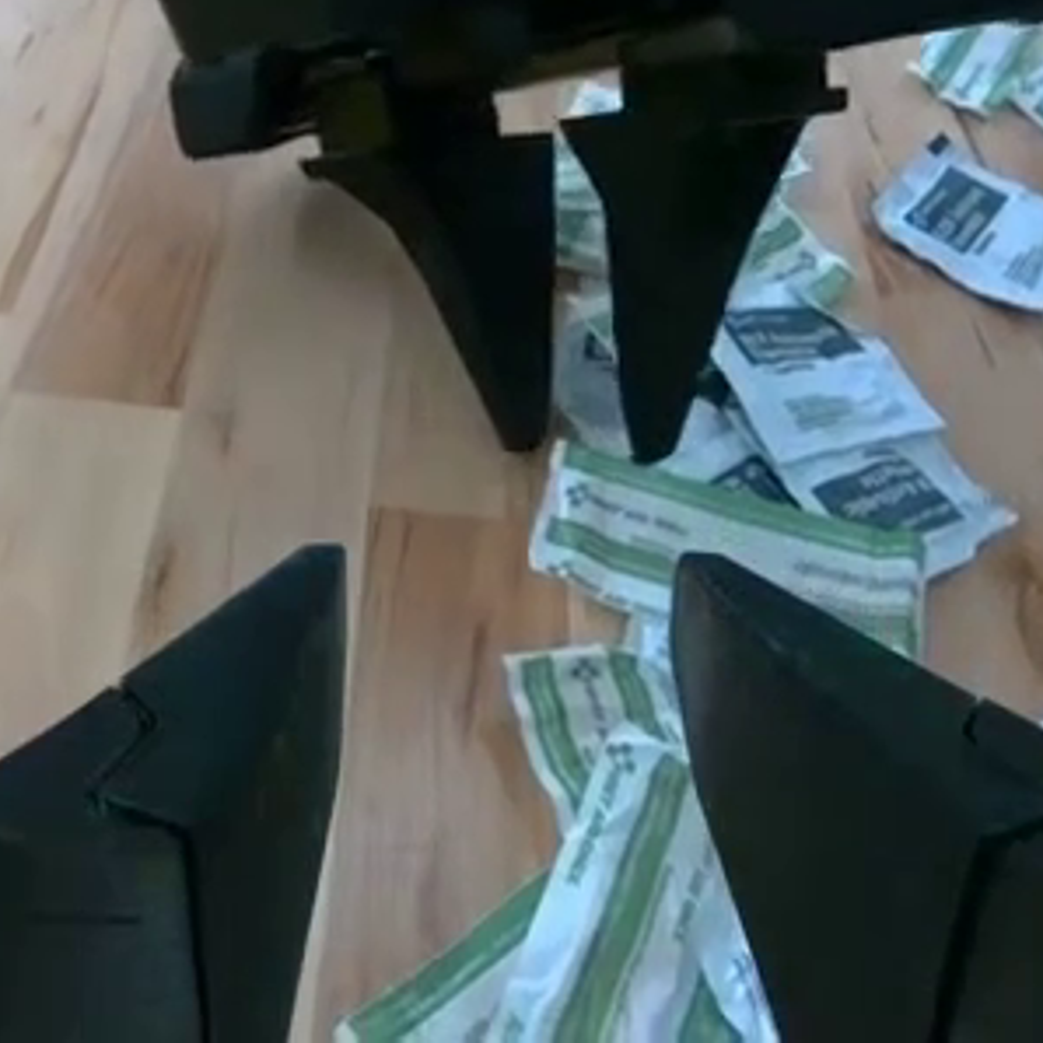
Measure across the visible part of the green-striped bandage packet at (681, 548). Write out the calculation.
True size ≈ 8.4 cm
Edges: (541, 512), (921, 611)
Apparent size = √((921 - 541)² + (611 - 512)²) = 393 px
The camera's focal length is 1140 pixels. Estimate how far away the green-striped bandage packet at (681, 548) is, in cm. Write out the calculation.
Distance from the camera = focal length × true size / apparent size = 1140 × 8.4 / 393 = 24.4 cm
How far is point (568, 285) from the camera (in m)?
0.29
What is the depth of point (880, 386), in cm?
28.0
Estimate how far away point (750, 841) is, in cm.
8.9
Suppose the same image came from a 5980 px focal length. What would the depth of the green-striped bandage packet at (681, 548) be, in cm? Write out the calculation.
Distance from the camera = focal length × true size / apparent size = 5980 × 8.4 / 393 = 127.8 cm
